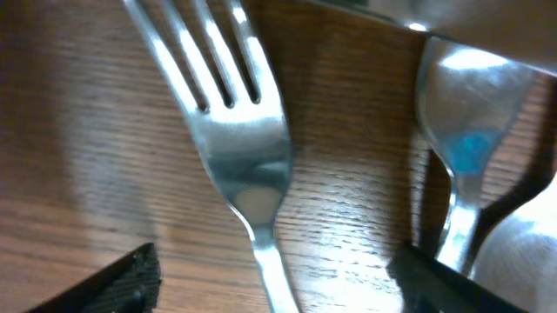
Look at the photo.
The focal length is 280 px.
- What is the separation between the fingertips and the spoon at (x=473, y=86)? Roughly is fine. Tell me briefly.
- Close to 8 cm.
